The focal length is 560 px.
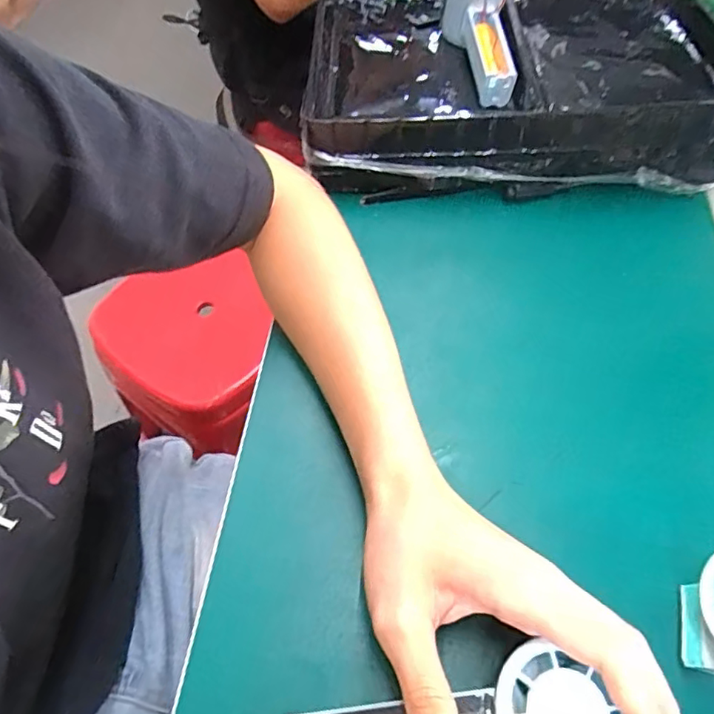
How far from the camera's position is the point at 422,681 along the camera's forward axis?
9.47 inches

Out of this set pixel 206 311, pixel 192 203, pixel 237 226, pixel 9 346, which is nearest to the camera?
pixel 9 346

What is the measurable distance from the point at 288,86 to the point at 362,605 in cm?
84.1

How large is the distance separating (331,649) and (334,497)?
81 millimetres

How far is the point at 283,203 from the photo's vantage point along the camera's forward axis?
1.241 feet

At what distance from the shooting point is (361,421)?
1.029 feet

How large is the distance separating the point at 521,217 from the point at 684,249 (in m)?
0.13

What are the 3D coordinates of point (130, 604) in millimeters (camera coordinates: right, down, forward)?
(-186, 205, 484)

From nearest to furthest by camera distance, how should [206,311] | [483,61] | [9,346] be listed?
1. [9,346]
2. [483,61]
3. [206,311]

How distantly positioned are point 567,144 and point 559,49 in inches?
6.51

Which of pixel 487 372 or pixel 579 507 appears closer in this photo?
pixel 579 507

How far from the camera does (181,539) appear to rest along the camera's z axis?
497 millimetres

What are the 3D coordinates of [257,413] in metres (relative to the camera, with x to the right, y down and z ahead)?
(-0.065, 0.037, 0.376)

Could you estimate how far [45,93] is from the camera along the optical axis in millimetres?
238

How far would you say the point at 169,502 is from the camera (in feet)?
1.68

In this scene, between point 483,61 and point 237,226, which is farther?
point 483,61

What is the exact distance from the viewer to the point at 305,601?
0.32 m

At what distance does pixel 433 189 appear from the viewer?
1.534ft

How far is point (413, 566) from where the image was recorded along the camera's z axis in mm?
258

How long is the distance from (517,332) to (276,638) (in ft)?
0.83

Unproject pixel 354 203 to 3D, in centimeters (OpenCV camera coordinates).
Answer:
(-0.1, -13.1, 46.9)

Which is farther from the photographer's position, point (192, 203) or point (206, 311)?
point (206, 311)

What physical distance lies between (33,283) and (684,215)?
473 millimetres
